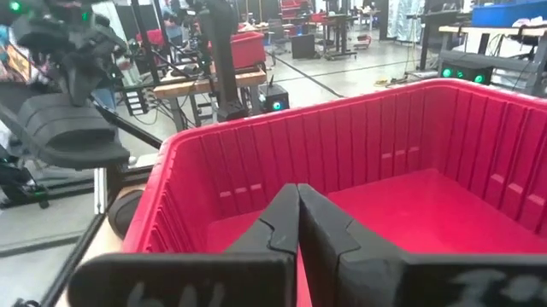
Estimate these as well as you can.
the depth at point (50, 48)?
Answer:
Looks like 46.0 cm.
What is the Euclidean distance between point (381, 102) and point (337, 271)?
Answer:
Best guess: 52.8 cm.
which of point (297, 60) and point (365, 195) does the camera see from farther away
Answer:
I'd go with point (297, 60).
